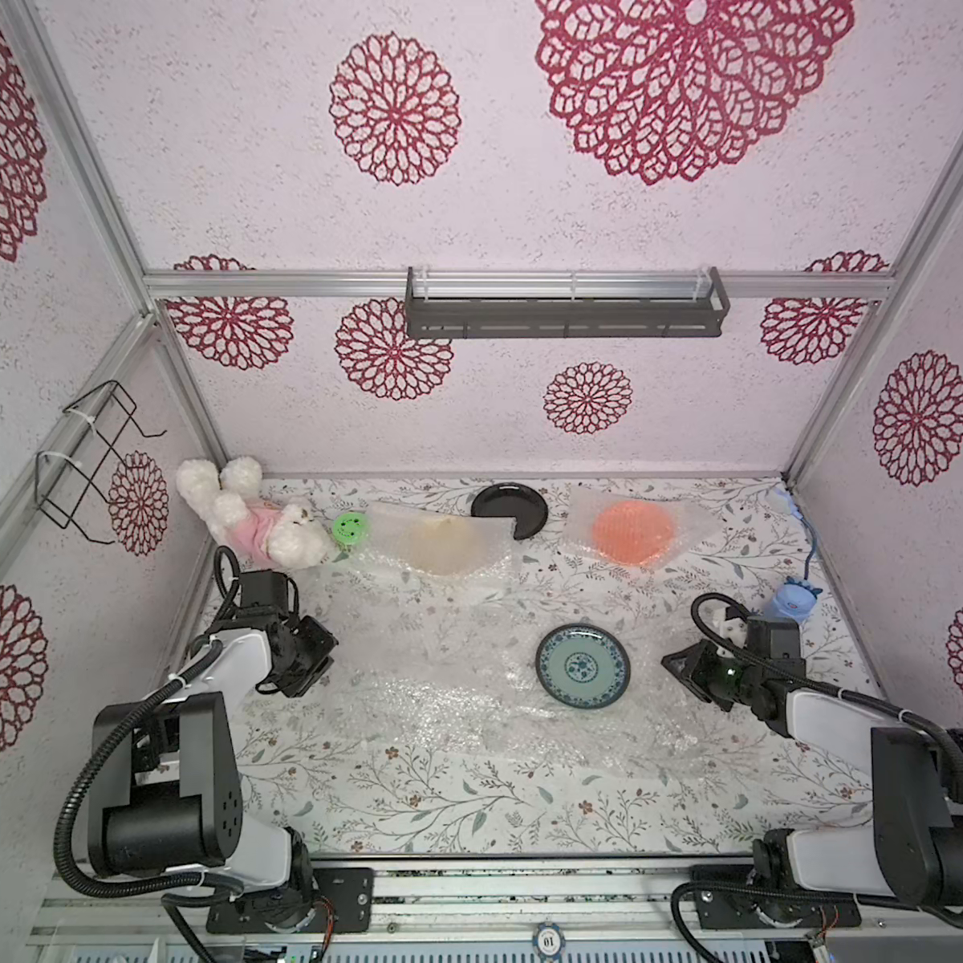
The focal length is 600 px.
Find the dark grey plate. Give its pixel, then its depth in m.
(507, 498), 1.180 m
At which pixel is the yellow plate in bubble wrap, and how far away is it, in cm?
(435, 542), 110.0 cm
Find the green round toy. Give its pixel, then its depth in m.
(351, 528), 1.091 m
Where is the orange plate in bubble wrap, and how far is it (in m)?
(641, 527), 1.108 m
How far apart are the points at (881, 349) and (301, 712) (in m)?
1.124
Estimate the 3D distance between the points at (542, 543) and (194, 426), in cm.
69.5
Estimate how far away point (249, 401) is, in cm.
112.8
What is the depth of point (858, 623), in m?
1.067
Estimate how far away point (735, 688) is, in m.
0.789
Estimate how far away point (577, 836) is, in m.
0.807
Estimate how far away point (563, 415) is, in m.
1.175
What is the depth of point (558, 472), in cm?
127.3
